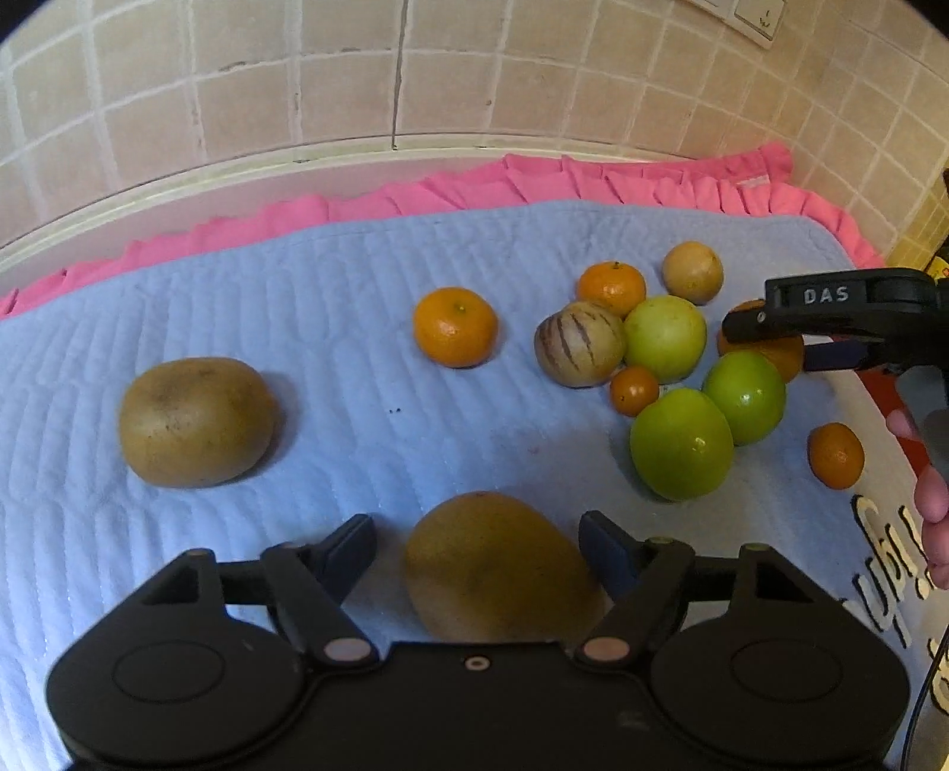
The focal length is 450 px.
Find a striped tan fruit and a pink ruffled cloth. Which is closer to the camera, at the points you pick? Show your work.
Striped tan fruit: at (578, 344), depth ≈ 19.3 cm
Pink ruffled cloth: at (749, 183), depth ≈ 40.7 cm
Compare the depths: 19.3 < 40.7
Answer: striped tan fruit
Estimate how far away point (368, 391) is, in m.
0.193
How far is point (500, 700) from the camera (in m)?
0.050
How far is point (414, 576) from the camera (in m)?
0.123
